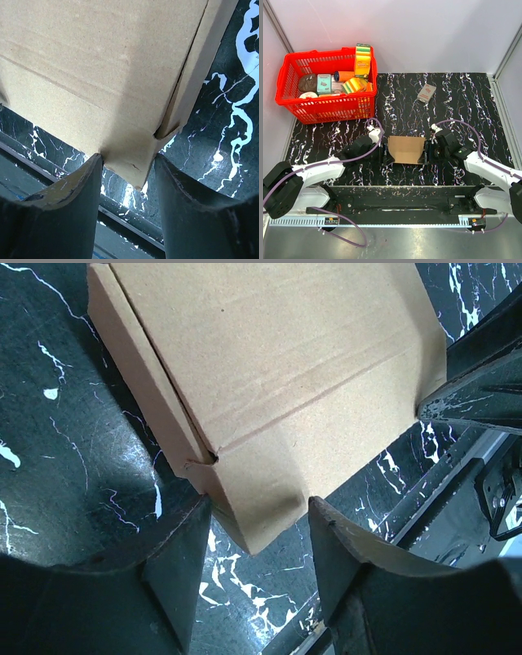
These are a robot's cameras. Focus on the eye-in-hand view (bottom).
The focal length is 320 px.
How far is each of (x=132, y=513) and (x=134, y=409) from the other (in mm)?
54

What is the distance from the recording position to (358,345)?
0.165m

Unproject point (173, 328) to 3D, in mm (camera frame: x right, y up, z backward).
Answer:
(-33, 50, -119)

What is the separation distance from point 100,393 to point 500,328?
0.234 m

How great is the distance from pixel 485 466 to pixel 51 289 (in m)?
0.415

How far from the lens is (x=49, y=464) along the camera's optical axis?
147 millimetres

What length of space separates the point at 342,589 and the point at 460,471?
33.2 cm

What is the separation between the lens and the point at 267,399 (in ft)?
0.448

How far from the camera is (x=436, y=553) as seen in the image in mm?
312

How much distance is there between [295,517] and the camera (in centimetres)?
15.1

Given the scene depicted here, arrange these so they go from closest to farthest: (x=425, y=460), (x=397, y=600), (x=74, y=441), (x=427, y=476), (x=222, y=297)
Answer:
(x=397, y=600) < (x=222, y=297) < (x=74, y=441) < (x=425, y=460) < (x=427, y=476)

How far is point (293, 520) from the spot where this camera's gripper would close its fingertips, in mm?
19

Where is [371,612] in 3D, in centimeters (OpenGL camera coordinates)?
(2.2, -3.1, -6.5)

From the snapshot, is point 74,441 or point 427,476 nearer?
point 74,441

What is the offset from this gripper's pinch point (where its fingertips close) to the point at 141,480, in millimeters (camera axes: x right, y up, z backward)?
(-62, 9, -19)

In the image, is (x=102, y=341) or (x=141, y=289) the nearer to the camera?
(x=141, y=289)

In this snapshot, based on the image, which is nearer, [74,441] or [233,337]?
[233,337]

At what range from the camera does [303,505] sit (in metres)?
0.153

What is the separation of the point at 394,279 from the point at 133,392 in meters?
0.158

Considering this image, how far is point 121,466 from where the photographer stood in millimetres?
163

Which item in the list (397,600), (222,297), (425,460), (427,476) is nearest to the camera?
(397,600)

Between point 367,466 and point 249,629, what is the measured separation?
150mm

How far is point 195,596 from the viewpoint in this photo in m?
0.119

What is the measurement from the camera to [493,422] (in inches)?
7.23

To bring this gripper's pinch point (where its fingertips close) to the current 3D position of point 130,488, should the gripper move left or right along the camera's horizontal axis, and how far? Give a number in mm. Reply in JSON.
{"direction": "left", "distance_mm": 67}

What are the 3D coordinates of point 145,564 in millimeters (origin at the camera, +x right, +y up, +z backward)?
(-26, -23, -70)

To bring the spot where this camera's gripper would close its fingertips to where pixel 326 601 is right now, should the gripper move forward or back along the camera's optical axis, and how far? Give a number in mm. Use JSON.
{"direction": "back", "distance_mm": 42}
